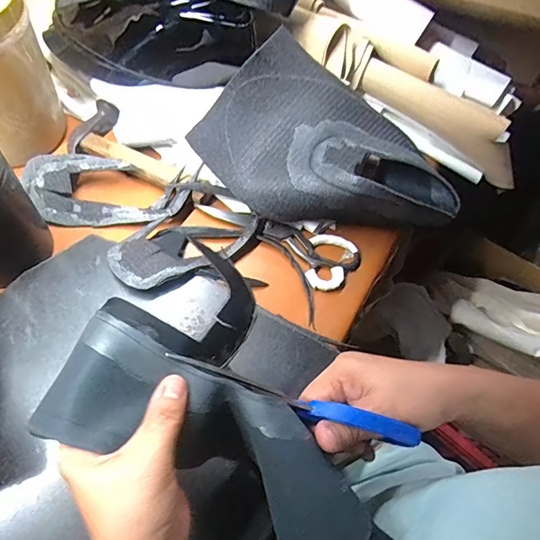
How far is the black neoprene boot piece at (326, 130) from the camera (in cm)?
45.7
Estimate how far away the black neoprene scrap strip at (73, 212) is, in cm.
48.3
